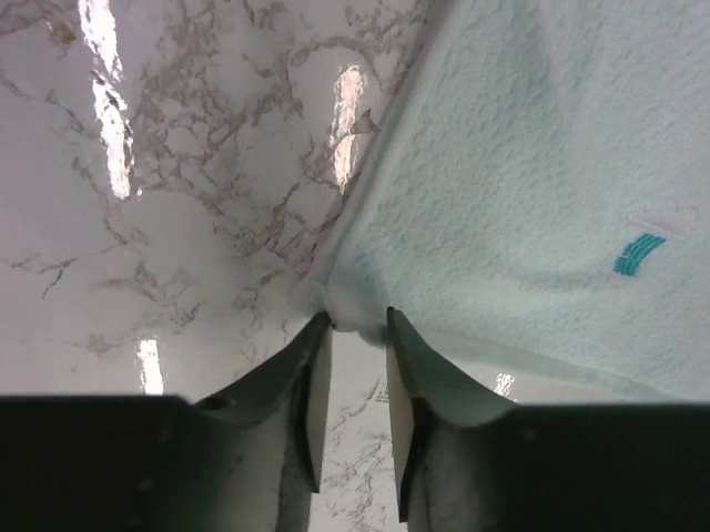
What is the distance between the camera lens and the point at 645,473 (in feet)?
0.099

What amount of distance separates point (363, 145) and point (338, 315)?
0.061 m

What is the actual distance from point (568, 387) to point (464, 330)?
84mm

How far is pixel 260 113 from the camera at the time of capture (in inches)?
4.54

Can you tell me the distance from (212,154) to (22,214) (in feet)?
0.169

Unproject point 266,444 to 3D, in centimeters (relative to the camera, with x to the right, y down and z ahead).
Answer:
(-1.4, 2.6, 6.4)

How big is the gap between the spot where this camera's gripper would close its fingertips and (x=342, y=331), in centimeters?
1.5

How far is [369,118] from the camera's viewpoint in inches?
4.87

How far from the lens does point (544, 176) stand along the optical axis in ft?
0.483

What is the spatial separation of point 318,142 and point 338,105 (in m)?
0.011

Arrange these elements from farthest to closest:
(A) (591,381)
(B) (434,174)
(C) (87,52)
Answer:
(A) (591,381) > (B) (434,174) > (C) (87,52)

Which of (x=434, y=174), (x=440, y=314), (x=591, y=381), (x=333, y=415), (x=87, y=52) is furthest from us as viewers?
(x=591, y=381)

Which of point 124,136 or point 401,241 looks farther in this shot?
point 401,241

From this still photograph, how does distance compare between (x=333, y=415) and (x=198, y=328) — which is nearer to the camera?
(x=198, y=328)

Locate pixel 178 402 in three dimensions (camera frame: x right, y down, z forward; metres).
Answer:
(-0.017, 0.013, 0.040)

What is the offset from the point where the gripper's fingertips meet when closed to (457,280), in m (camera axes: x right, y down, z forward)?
(0.037, -0.014, 0.011)

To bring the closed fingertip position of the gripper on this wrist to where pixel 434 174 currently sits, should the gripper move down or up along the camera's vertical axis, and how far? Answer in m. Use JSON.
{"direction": "up", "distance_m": 0.048}

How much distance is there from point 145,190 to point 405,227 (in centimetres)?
7.9

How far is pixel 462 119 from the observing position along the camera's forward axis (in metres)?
0.131

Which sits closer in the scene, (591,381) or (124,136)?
(124,136)

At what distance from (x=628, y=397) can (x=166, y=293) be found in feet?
0.781

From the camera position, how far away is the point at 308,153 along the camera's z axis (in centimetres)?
12.5

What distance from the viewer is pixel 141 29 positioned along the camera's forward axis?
0.099 m

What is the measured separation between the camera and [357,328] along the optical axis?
6.37 inches

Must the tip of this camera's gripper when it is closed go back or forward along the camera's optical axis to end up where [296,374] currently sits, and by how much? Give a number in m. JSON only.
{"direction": "back", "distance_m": 0.057}

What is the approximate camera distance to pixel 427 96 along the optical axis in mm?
125

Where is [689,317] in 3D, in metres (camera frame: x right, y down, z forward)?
(0.163, 0.025, 0.214)
